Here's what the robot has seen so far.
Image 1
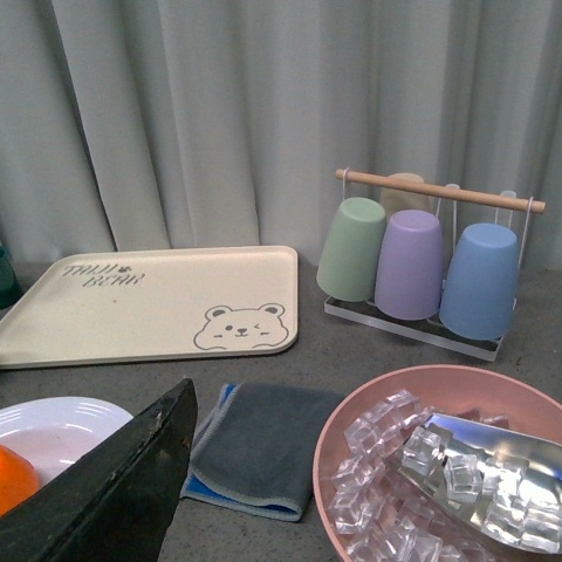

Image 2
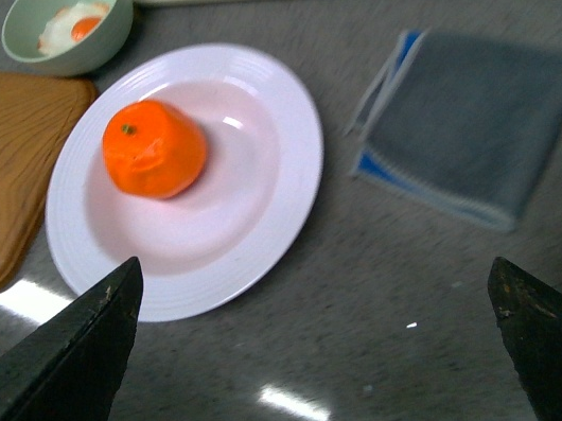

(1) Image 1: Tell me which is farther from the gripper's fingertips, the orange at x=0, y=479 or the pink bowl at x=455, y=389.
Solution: orange
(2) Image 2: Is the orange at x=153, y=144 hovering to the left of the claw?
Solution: Yes
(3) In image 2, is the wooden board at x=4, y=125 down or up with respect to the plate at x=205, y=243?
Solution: up
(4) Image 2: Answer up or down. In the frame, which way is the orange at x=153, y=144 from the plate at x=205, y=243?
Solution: up
